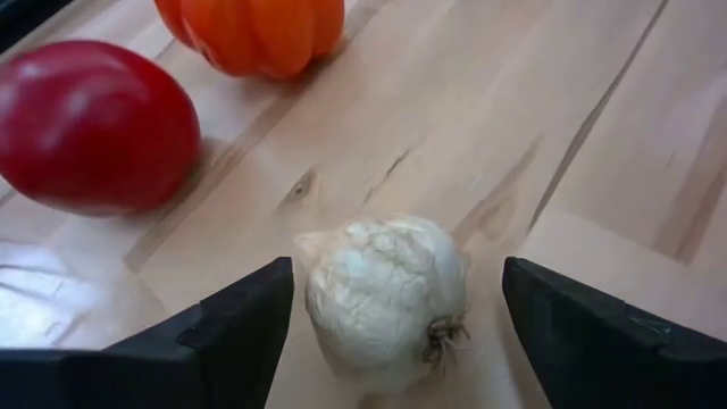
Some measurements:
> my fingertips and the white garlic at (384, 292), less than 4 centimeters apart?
yes
